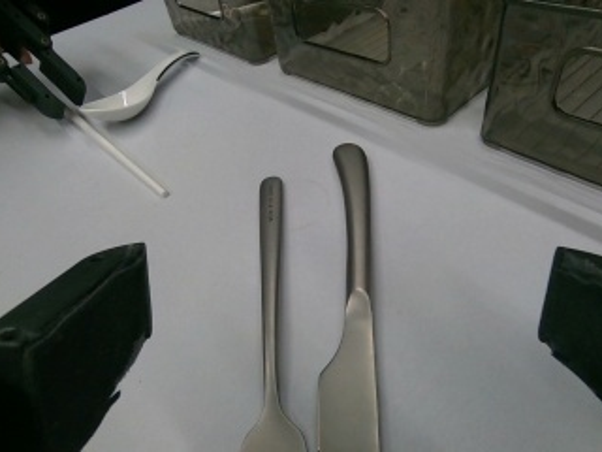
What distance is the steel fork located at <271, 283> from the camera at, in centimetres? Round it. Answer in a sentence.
The range from the camera to the steel fork located at <271, 283> is 19 cm.
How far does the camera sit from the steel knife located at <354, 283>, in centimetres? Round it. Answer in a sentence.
Measured from the camera, the steel knife located at <354, 283> is 18 cm away.
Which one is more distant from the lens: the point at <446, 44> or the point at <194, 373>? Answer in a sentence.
From the camera's viewpoint, the farther of the point at <446, 44> and the point at <194, 373> is the point at <446, 44>.
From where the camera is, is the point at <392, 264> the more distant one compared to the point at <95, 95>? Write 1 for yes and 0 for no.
0
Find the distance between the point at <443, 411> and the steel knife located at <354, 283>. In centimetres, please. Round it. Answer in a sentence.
A straight line from the point at <443, 411> to the steel knife located at <354, 283> would be 6 cm long.
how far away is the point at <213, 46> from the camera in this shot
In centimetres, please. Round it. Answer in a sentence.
The distance from the camera to the point at <213, 46> comes out to 38 cm.
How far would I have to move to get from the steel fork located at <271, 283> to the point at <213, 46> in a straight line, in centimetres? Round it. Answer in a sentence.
The 3D distance between the steel fork located at <271, 283> and the point at <213, 46> comes to 28 cm.
